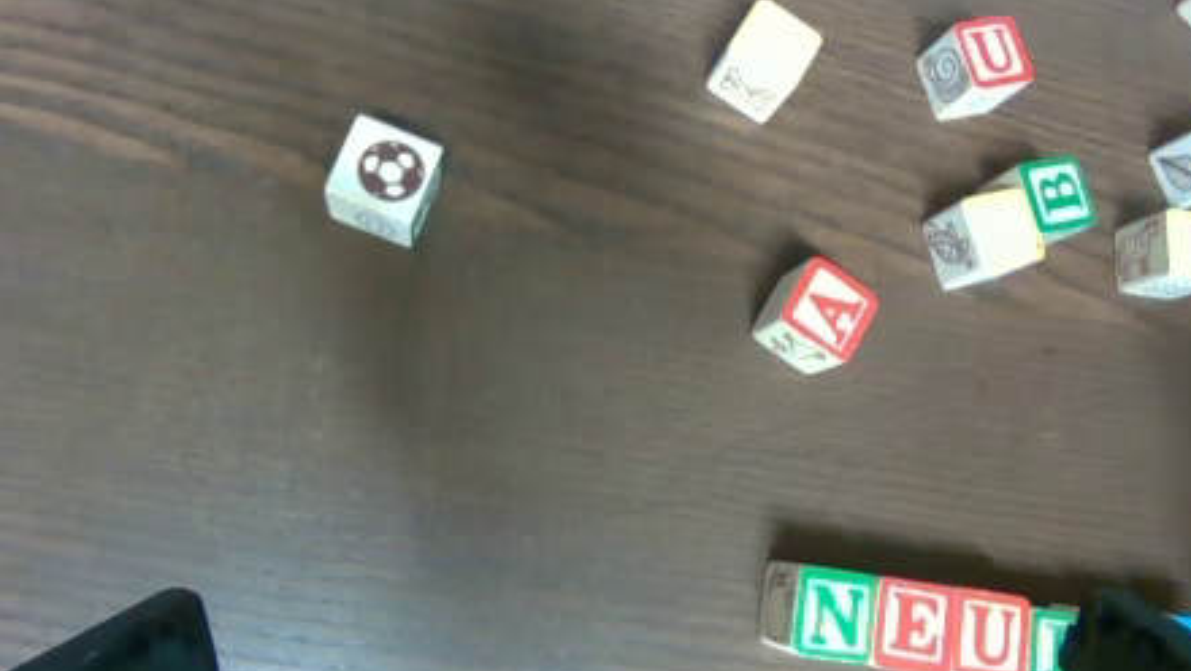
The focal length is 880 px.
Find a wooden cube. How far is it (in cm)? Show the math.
Pixel: (978, 63)
Edge pixels: (955, 26), (992, 107)
Size in pixels = sqrt((992 - 955)^2 + (107 - 26)^2) = 89 px
Real size: about 3.7 cm
Depth = focal length * real size / size in pixels = 880 * 3.7 / 89 = 36.6 cm
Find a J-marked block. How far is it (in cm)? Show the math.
Pixel: (816, 317)
Edge pixels: (787, 361), (845, 274)
Size in pixels = sqrt((845 - 787)^2 + (361 - 274)^2) = 105 px
Real size: about 3.9 cm
Depth = focal length * real size / size in pixels = 880 * 3.9 / 105 = 32.7 cm
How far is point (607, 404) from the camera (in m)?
0.323
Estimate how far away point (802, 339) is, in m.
0.318
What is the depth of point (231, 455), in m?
0.290
